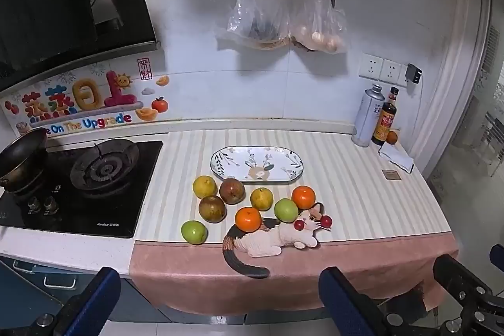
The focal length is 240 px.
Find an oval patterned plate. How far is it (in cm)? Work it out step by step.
Pixel: (257, 164)
Edges: (209, 165), (304, 165)
Size in the image = 304 - 209 = 95 px
Real size ≈ 28.8 cm
Depth = focal length · real size / size in the image = 240 · 28.8 / 95 = 72.8 cm
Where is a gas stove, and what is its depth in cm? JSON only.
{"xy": [76, 186], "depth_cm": 65.1}
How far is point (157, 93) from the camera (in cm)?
77.4
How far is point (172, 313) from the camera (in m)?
0.900
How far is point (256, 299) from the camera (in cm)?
57.9
